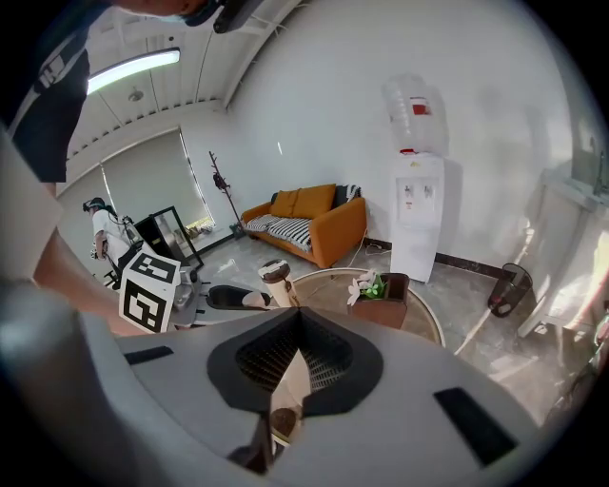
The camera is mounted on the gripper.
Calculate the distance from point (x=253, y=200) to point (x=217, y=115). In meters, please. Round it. 1.9
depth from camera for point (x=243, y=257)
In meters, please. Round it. 1.9
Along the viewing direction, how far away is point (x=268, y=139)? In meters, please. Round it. 1.8
